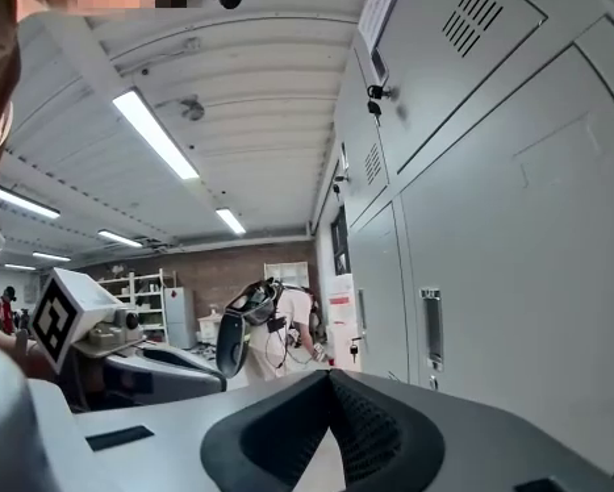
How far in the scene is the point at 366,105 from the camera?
0.385m

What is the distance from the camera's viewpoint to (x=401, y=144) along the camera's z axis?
267 millimetres

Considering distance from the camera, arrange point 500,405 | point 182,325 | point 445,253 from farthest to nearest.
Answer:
point 182,325 > point 445,253 > point 500,405

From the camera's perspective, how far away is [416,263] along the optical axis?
0.823 ft

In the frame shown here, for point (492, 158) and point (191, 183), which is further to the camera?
point (191, 183)

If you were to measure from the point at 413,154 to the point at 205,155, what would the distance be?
2514 millimetres

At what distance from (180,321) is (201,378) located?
4.647m

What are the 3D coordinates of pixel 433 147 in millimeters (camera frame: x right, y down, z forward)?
(146, -122, 199)

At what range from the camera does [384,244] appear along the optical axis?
352mm

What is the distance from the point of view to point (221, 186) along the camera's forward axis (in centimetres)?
282.3

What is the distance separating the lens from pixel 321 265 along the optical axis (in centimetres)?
405.1

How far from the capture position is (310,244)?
4669 mm

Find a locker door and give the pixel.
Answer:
(535, 262)

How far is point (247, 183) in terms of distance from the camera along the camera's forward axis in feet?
9.410

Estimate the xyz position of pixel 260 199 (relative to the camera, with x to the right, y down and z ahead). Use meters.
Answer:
(-0.780, -0.790, 3.354)

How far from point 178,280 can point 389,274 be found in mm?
4883

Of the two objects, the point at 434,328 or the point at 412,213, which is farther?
the point at 412,213

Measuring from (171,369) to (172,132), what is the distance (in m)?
2.349
